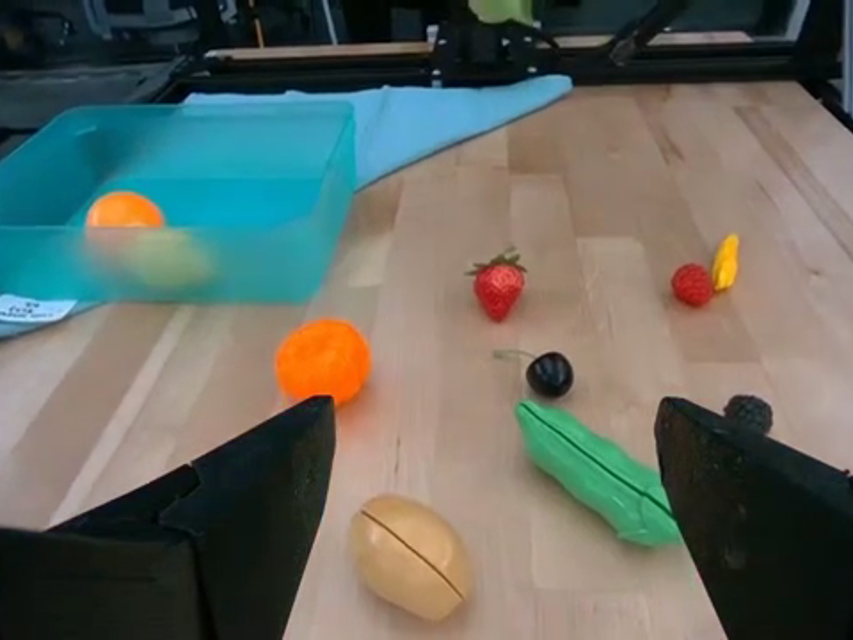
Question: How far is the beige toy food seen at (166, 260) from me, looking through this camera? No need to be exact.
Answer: approximately 14 in

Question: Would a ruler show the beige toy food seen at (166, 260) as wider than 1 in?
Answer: yes

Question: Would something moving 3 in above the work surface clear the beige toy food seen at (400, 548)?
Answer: yes

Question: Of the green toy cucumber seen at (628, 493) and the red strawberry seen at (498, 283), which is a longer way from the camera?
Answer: the red strawberry

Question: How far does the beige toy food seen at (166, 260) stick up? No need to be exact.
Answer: approximately 2 in

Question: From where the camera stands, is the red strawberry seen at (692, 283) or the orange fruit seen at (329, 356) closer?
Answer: the orange fruit

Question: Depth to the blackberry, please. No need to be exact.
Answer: approximately 11 in

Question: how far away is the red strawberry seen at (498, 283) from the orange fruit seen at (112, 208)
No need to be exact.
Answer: approximately 11 in

